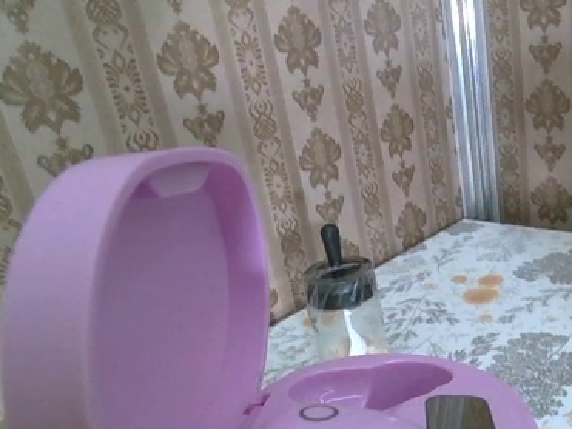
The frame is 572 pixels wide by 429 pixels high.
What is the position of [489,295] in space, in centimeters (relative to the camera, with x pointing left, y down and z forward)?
(-22.7, 9.0, 64.6)

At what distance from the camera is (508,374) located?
1.622 feet

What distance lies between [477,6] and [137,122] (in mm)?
508

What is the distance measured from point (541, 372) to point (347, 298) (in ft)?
0.598

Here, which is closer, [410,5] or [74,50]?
[74,50]

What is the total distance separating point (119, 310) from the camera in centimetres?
7.2

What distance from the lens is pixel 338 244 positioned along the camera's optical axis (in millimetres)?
510

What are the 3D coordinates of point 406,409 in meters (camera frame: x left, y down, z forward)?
(-0.015, 0.025, 0.074)

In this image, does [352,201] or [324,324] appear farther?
[352,201]

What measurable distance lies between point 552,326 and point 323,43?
1.352 feet

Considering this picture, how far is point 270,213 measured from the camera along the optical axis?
699 millimetres

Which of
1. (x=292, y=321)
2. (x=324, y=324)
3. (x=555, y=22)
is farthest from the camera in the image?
(x=555, y=22)

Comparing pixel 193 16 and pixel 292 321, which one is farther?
pixel 292 321

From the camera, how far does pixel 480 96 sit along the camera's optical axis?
868 mm

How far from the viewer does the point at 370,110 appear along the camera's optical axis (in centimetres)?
78.3

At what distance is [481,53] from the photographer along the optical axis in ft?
2.790

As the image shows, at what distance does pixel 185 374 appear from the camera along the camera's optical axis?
0.086 m

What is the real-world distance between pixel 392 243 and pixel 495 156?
0.219 m

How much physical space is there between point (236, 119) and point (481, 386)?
0.599 m

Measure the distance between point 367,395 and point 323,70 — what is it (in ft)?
2.185

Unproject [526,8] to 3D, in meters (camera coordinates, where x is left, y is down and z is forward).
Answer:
(-0.319, -0.274, 0.786)

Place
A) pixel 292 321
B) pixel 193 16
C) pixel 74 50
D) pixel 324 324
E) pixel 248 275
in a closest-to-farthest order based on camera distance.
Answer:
pixel 248 275 → pixel 324 324 → pixel 74 50 → pixel 193 16 → pixel 292 321

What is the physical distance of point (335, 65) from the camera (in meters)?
0.740
